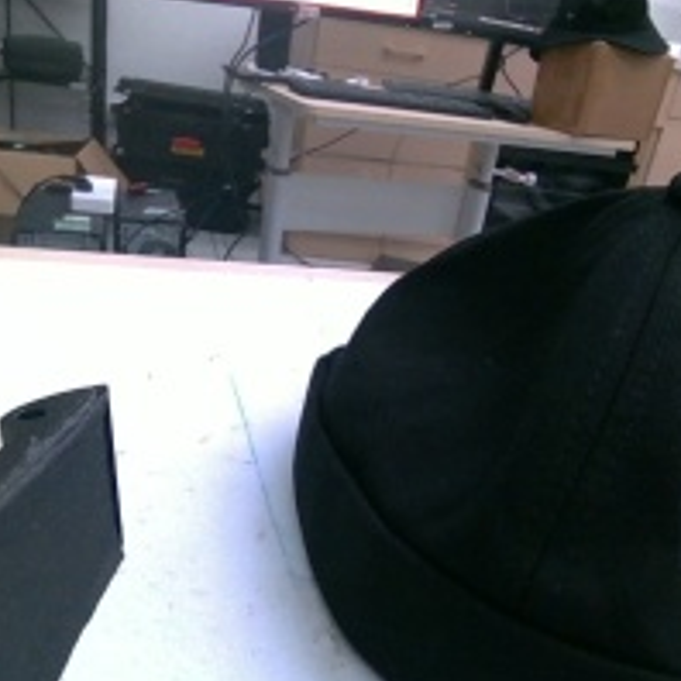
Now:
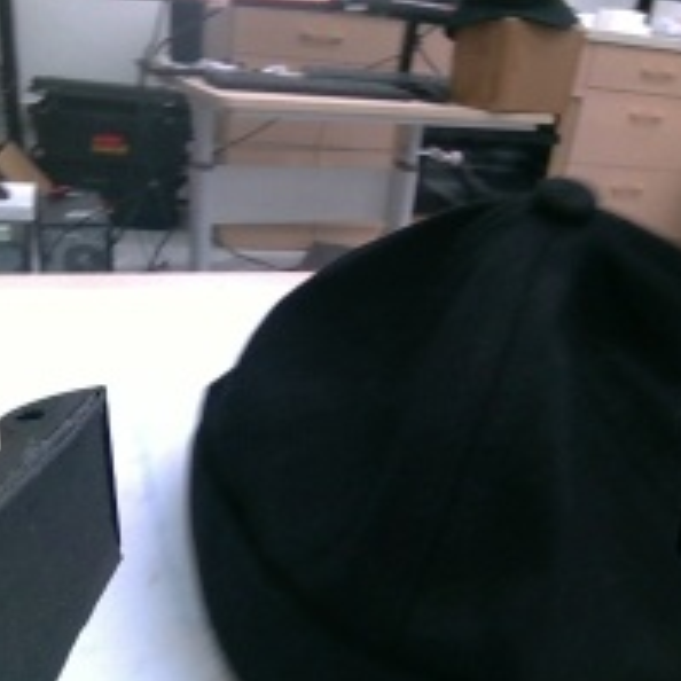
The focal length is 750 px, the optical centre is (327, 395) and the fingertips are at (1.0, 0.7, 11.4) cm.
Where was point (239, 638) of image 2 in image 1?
[345, 594]
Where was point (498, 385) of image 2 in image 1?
[633, 362]
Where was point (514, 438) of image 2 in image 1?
[650, 411]
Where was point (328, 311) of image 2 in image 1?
[446, 292]
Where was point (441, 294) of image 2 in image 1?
[569, 276]
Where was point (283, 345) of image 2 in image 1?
[400, 323]
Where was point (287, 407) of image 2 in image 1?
[405, 379]
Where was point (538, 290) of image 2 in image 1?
[672, 276]
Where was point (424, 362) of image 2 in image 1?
[553, 338]
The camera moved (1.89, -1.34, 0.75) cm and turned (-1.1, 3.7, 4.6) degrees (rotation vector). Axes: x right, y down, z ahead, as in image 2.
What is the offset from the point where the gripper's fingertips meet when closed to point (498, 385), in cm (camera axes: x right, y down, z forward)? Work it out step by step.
Match in image 1: (633, 362)
Lens distortion: small
With the camera's turn undone = (633, 362) rotated by (1.1, -3.7, -4.6) degrees = (574, 327)
Parallax in x = 574 - 498 = 76 px
Pixels from centre = 574 - 327 = 247 px
Depth = (focal length · move right - pixels from centre · move ahead) / parallax = (750 · 1.89 - 247 · 0.75) / 76 = (1417.5 - 185.25) / 76 = 1232.25 / 76 = 16.2 cm
Right of the camera = (x - centre x) · depth / focal length = (498 - 327) · 16.2 / 750 = 3.7 cm
Down from the camera = (y - centre y) · depth / focal length = (385 - 395) · 16.2 / 750 = -0.2 cm
Offset = (right, down, depth) - fingertips = (3.7, -0.2, 16.2) - (1.0, 0.7, 11.4) = (2.7, -0.9, 4.8) cm
Between the fingers? no
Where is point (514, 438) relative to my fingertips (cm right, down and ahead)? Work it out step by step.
Match in image 1: (650, 411)
Lens distortion: small
With the camera's turn undone = (650, 411) rotated by (1.1, -3.7, -4.6) degrees = (594, 373)
Parallax in x = 594 - 514 = 80 px
Pixels from centre = 594 - 327 = 267 px
Depth = (focal length · move right - pixels from centre · move ahead) / parallax = (750 · 1.89 - 267 · 0.75) / 80 = (1417.5 - 200.25) / 80 = 1217.25 / 80 = 15.2 cm
Right of the camera = (x - centre x) · depth / focal length = (514 - 327) · 15.2 / 750 = 3.8 cm
Down from the camera = (y - centre y) · depth / focal length = (438 - 395) · 15.2 / 750 = 0.9 cm
Offset = (right, down, depth) - fingertips = (3.8, 0.9, 15.2) - (1.0, 0.7, 11.4) = (2.8, 0.2, 3.8) cm
Between the fingers? no
